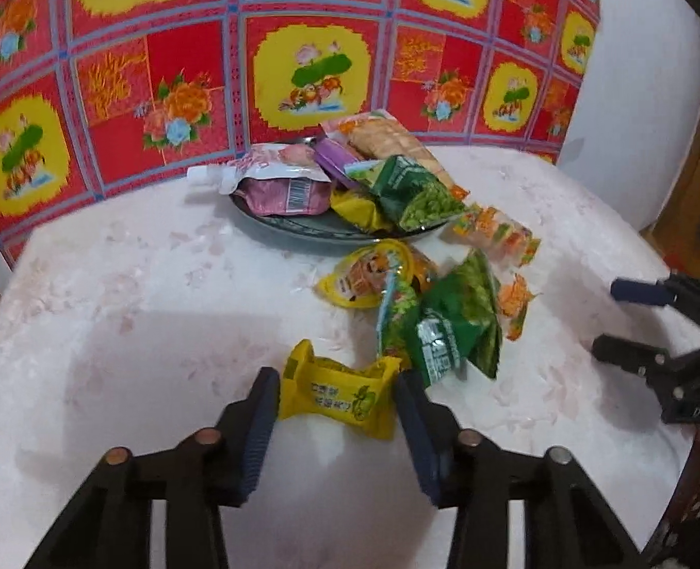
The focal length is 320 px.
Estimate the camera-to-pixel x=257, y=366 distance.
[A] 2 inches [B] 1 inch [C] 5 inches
[C] 5 inches
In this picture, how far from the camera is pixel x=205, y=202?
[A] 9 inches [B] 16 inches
[A] 9 inches
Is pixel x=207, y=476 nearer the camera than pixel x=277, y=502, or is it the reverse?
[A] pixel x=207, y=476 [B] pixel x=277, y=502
[A] pixel x=207, y=476
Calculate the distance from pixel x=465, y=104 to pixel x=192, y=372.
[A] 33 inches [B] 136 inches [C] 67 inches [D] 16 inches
[D] 16 inches
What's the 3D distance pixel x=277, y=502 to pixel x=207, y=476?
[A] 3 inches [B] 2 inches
[B] 2 inches
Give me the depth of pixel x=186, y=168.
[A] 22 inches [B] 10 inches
[B] 10 inches
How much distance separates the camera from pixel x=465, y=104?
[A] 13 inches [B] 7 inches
[A] 13 inches
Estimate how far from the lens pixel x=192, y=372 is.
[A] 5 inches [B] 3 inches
[A] 5 inches
